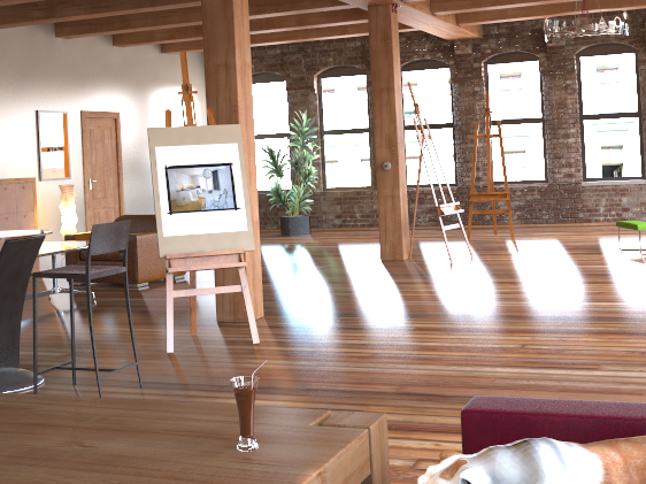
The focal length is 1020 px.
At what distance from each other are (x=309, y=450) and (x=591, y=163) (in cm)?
1438

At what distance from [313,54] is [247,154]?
9.67 metres

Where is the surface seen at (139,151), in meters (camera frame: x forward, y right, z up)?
(15.85, -2.88, 1.42)

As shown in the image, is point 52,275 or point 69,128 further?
point 69,128

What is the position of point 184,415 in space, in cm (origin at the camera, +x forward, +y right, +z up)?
(306, -41, -51)

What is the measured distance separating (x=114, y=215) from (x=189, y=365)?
897 centimetres

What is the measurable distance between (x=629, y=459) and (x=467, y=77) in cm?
1472

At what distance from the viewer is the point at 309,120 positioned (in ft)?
55.2

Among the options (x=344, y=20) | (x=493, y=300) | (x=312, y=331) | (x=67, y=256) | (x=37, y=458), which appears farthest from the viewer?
(x=344, y=20)

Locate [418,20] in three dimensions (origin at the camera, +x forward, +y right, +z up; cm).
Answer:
(1370, 131, 301)

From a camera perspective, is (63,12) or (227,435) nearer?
(227,435)

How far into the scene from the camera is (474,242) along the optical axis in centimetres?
1432

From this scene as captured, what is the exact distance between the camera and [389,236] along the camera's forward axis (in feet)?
40.4

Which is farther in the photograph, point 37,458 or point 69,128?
point 69,128

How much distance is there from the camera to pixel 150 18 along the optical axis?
43.3 ft

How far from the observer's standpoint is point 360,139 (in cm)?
1759

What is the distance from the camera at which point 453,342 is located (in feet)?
23.0

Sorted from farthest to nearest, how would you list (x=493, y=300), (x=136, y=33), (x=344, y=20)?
(x=136, y=33), (x=344, y=20), (x=493, y=300)

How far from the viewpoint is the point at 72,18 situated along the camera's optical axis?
39.8 ft

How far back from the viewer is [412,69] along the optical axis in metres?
17.1

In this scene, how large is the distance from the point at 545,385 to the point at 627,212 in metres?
11.0

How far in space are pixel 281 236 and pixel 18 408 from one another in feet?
45.3

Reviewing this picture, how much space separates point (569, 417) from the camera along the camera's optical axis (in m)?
2.71
